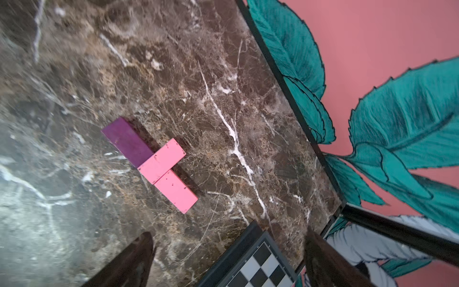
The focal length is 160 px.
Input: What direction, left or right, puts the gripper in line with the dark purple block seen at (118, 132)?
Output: Left, no doubt.
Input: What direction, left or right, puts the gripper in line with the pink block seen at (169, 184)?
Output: Left, no doubt.
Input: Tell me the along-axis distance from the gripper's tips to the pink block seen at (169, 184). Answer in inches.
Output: It's 4.8 in.
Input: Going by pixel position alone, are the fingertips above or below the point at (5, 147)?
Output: In the photo, the fingertips are below the point at (5, 147).
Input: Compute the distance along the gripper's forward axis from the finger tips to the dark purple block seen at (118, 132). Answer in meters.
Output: Still 0.127 m.
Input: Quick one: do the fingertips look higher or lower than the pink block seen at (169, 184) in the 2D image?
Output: In the 2D image, the fingertips appear lower than the pink block seen at (169, 184).
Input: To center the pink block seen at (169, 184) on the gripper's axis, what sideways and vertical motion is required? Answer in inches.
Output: The gripper should go 3.3 in to the left and 2.4 in down.
